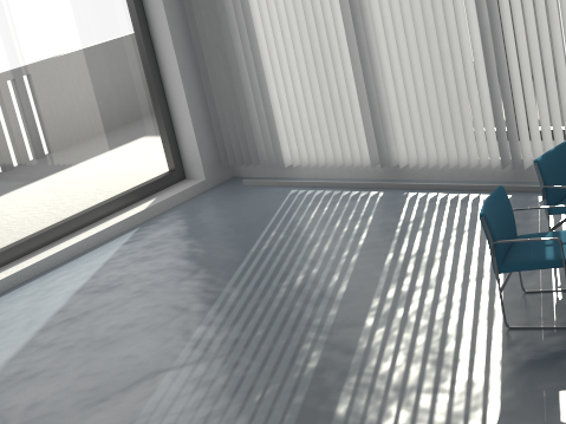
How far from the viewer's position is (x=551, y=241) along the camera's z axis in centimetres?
599

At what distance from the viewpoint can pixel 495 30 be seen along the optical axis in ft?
26.1

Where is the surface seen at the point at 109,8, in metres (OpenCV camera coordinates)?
(-1.58, -1.86, 9.72)

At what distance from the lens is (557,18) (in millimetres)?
7669

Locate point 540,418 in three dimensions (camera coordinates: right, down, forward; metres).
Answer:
(1.23, 0.99, 4.97)

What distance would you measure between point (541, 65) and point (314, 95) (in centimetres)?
206

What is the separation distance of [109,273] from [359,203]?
2.11 metres

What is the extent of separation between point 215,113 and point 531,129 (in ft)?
11.2

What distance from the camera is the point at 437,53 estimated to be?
8450mm

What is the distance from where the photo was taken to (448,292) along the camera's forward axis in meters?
6.64

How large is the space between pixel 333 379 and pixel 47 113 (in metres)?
4.49

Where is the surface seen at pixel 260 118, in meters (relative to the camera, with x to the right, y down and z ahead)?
(-0.21, -0.87, 9.83)

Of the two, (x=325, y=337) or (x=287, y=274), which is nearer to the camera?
(x=325, y=337)

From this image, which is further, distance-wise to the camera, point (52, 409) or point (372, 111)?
point (372, 111)

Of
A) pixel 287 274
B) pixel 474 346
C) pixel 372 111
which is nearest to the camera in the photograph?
pixel 474 346

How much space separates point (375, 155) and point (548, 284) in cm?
305

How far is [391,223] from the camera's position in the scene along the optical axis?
8.14 metres

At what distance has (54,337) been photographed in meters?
7.41

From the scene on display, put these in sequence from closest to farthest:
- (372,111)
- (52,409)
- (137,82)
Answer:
1. (52,409)
2. (372,111)
3. (137,82)

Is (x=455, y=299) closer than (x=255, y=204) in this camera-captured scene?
Yes

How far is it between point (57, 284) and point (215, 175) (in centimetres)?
236

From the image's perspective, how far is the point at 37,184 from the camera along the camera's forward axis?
921 centimetres

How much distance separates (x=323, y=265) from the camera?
7606 mm
